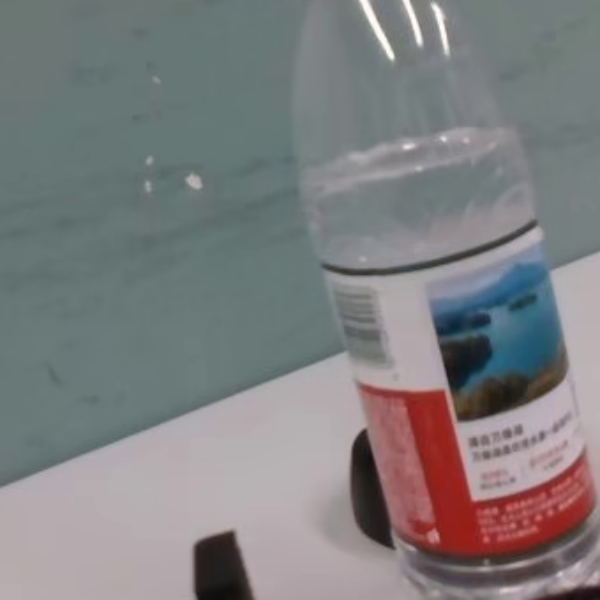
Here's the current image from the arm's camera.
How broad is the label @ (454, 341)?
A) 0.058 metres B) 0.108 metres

A

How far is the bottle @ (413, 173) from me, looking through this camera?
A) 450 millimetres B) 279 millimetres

B

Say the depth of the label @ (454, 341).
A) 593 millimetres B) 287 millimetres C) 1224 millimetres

B

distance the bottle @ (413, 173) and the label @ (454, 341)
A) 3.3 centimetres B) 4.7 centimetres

B

